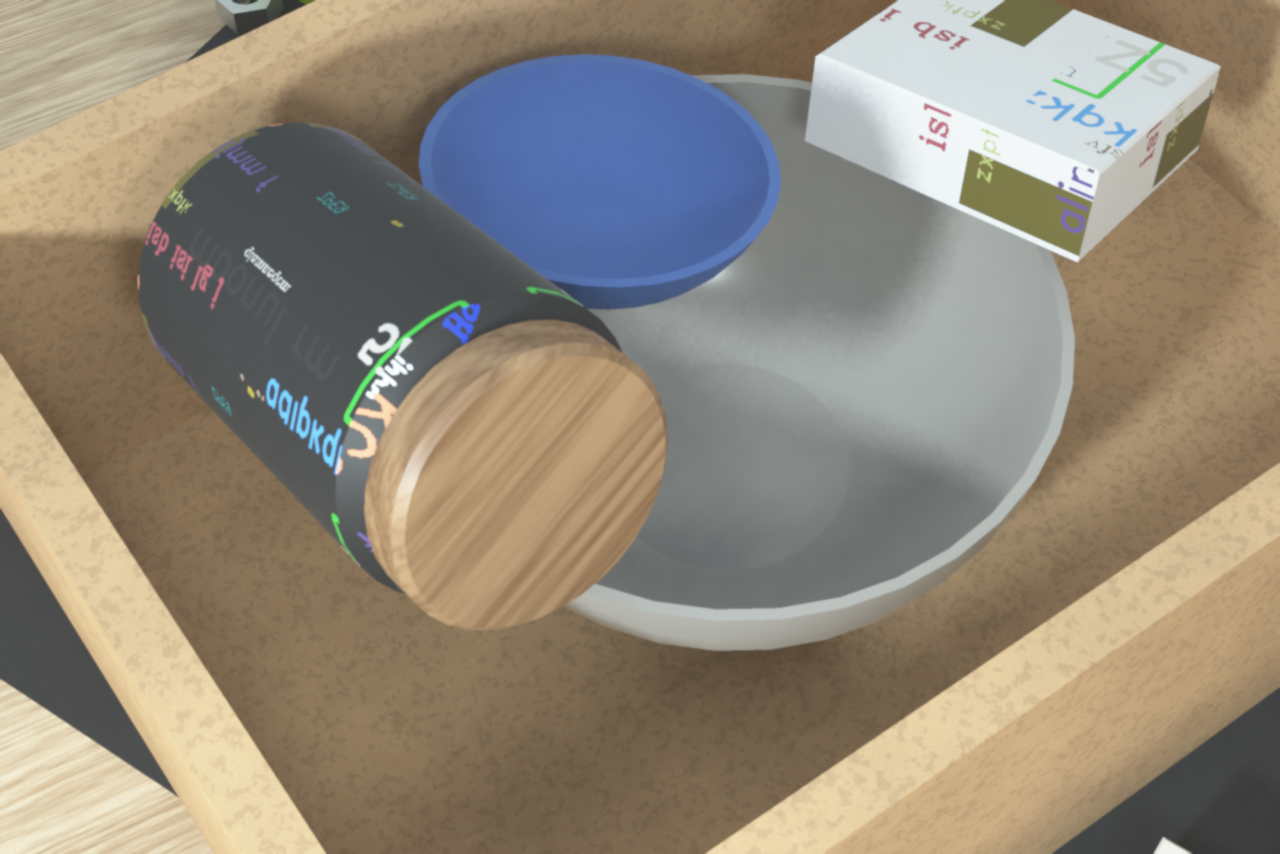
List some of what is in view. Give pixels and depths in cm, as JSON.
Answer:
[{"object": "box", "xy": [1013, 112], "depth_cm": 50.5}, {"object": "jar", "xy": [403, 375], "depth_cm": 39.6}]

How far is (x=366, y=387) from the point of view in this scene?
39.6 centimetres

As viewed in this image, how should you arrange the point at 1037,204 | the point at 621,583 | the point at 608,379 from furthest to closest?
1. the point at 621,583
2. the point at 1037,204
3. the point at 608,379

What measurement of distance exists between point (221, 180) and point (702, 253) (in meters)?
0.134

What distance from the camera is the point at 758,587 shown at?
54.4 centimetres

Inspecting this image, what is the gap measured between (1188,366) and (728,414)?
0.138m

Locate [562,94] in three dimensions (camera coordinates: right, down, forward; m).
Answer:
(-0.021, -0.092, 0.550)

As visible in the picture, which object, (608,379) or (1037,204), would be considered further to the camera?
(1037,204)

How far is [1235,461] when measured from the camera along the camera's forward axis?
1.878 feet

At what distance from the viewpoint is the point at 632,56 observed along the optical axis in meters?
0.591

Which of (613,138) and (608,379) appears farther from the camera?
(613,138)

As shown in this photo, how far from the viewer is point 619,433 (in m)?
0.413

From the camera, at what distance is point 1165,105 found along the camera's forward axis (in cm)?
51.1

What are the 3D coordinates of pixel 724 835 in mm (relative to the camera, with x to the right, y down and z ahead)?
(22, 105, 510)

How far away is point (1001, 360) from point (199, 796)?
248 millimetres

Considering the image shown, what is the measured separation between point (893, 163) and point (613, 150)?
8.0 centimetres

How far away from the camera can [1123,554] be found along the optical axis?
55.6 cm

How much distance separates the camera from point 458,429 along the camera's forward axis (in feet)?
1.270
